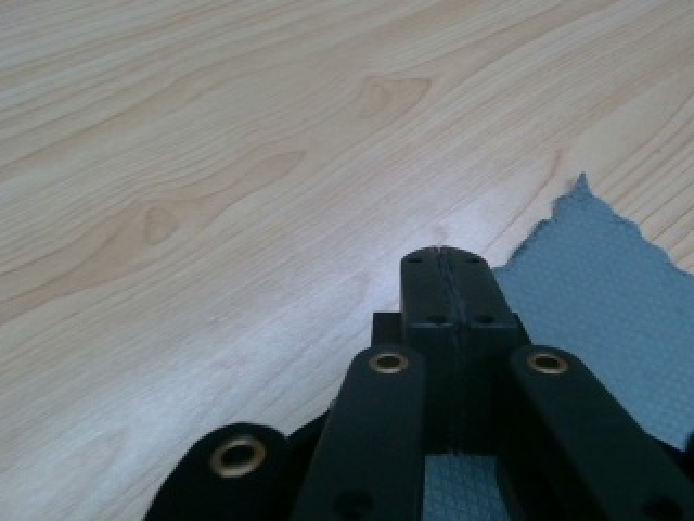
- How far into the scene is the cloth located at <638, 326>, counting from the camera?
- 14.8 cm.
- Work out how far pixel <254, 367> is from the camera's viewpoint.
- 14.5 cm.
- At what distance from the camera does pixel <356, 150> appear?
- 18.6 cm.
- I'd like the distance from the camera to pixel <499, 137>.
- 18.9 cm.
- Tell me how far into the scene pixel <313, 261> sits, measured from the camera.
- 16.2 cm.
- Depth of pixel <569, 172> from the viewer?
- 18.0 cm.
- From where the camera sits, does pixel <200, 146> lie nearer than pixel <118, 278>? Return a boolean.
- False
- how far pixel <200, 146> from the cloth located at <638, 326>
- 17.1 cm.
